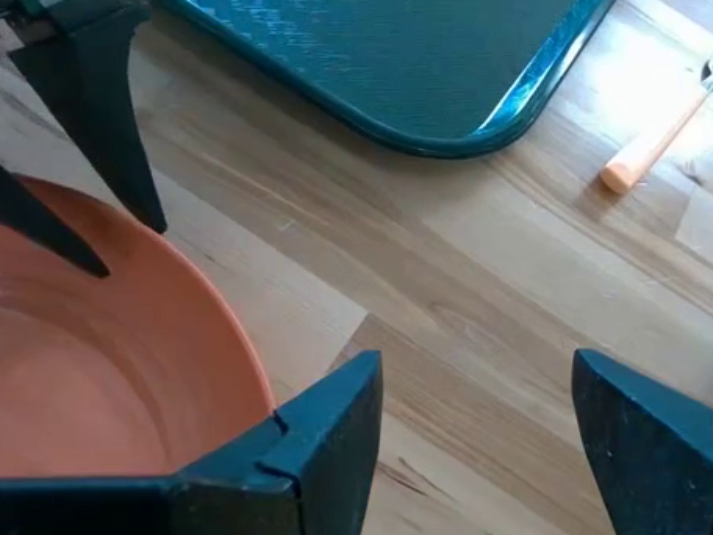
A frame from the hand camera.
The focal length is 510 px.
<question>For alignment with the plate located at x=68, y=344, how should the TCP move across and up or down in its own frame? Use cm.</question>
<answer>Left by 15.0 cm, down by 3.3 cm.</answer>
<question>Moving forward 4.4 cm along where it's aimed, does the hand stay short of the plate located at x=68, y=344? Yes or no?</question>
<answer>Yes.</answer>
